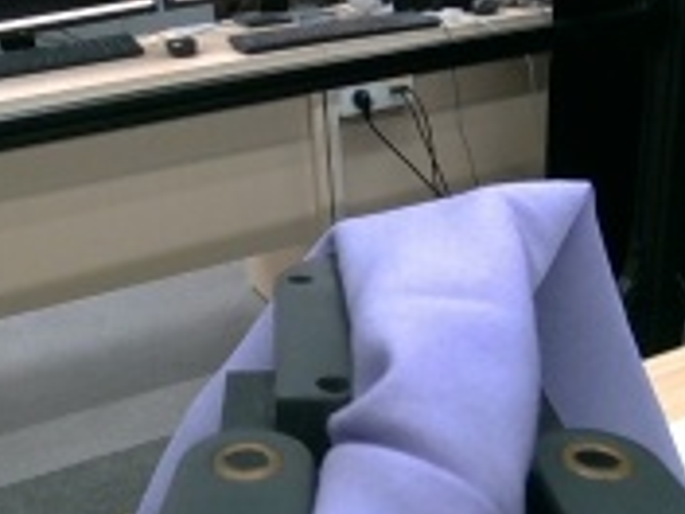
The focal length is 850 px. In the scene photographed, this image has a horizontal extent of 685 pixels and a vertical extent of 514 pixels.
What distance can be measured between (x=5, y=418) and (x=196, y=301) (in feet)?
2.18

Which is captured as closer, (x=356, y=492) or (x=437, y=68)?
(x=356, y=492)

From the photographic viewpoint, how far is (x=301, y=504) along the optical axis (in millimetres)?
68

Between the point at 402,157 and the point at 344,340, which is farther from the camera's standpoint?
the point at 402,157

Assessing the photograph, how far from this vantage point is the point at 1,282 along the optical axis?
5.219 feet

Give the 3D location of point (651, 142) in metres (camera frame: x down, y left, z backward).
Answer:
(-0.202, -0.543, -1.521)

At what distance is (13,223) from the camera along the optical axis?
1560 millimetres

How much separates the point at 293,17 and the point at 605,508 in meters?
2.00

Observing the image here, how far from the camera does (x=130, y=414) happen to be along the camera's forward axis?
6.143 ft

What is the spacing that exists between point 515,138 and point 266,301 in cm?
83.6

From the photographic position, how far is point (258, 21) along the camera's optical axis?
1.95 meters

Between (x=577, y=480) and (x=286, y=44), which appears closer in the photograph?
(x=577, y=480)

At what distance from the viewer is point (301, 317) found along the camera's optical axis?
0.10 metres

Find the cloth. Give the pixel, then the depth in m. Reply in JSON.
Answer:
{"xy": [449, 445], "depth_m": 0.072}

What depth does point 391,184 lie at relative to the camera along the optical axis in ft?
6.05

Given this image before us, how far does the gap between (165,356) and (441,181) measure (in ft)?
2.68

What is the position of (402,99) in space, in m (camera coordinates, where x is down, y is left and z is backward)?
(-0.325, -0.122, -1.761)

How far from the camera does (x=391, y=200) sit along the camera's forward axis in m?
1.86
